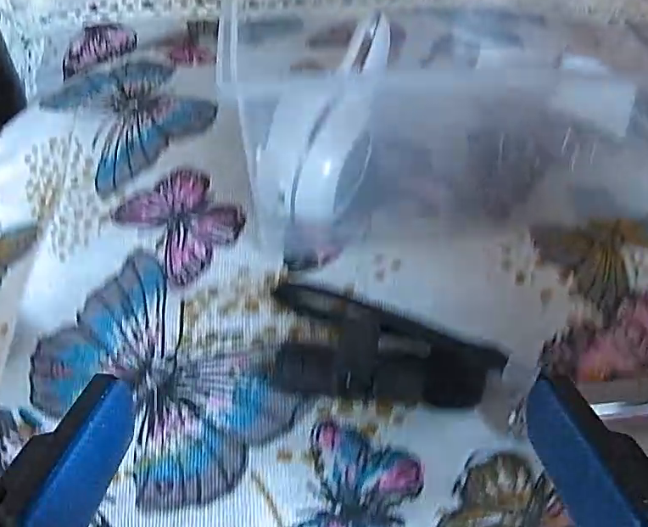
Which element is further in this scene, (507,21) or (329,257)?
(507,21)

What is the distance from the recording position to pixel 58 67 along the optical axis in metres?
0.259

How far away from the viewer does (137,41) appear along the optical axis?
0.861 feet

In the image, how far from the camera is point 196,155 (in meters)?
0.212

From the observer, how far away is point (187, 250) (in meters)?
0.183

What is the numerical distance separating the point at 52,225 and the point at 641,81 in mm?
221

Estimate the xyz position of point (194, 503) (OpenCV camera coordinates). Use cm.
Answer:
(-3.5, 6.6, 12.8)

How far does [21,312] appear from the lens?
16.3cm

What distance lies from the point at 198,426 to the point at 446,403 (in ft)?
0.236

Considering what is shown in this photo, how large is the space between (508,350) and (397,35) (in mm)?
208

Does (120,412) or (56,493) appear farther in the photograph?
(120,412)

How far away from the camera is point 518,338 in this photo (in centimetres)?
16.2

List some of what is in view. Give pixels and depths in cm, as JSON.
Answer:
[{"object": "butterfly cloth", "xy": [180, 368], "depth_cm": 15.5}, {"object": "small white block", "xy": [591, 103], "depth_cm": 14.0}]

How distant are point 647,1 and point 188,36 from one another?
0.927ft

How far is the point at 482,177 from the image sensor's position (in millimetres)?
165

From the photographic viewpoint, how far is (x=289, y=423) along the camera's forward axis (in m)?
0.145

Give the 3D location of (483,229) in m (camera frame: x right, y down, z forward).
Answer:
(0.059, -0.012, 0.187)
